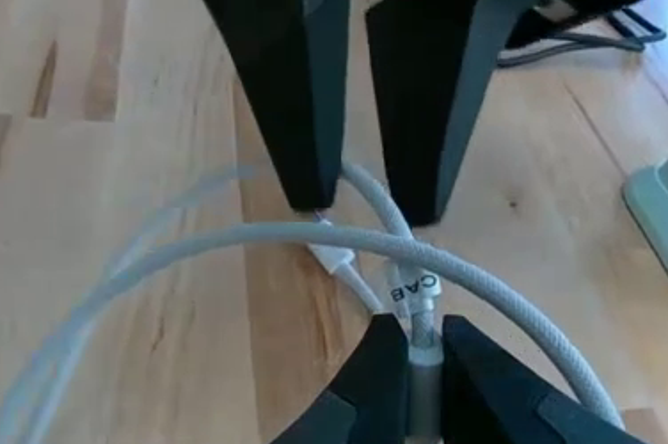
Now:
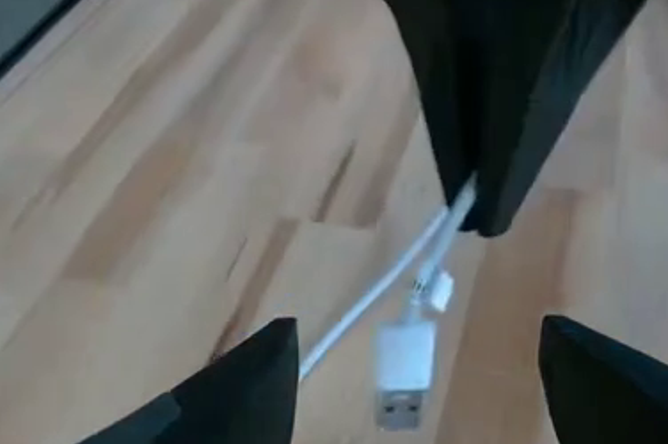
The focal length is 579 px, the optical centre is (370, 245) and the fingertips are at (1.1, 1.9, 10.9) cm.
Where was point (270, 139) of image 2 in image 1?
out of view
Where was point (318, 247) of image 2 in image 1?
[47, 142]
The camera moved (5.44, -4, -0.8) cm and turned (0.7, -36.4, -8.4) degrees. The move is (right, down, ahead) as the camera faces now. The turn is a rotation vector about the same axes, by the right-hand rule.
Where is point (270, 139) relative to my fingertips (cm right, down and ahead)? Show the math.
In image 1: out of view, so can't triangulate
Depth ≈ 27.8 cm
Right of the camera = (x − centre x) × depth / focal length = (270 − 370) × 27.8 / 579 = -4.8 cm
Down from the camera = (y − centre y) × depth / focal length = (139 − 245) × 27.8 / 579 = -5.1 cm
Offset = (right, down, depth) − fingertips = (-4.8, -5.1, 27.8) − (1.1, 1.9, 10.9) = (-5.9, -7.0, 16.9) cm
Between the fingers? no
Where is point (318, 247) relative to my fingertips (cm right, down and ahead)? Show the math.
In image 1: (47, 142)
Lens distortion: small
Corrected for the turn = (47, 142) rotated by (-0.7, 36.4, 8.4) degrees = (458, 146)
Disparity in x = 458 − 318 = 140 px
Pixels from centre = 458 − 370 = 88 px
Depth = (focal length × move right − pixels from centre × move ahead) / disparity = (579 × 5.44 − 88 × (-0.8)) / 140 = (3149.76 − (-70.4)) / 140 = 3220.16 / 140 = 23.0 cm
Right of the camera = (x − centre x) × depth / focal length = (318 − 370) × 23.0 / 579 = -2.1 cm
Down from the camera = (y − centre y) × depth / focal length = (247 − 245) × 23.0 / 579 = 0.1 cm
Offset = (right, down, depth) − fingertips = (-2.1, 0.1, 23.0) − (1.1, 1.9, 10.9) = (-3.2, -1.8, 12.1) cm
Between the fingers? no
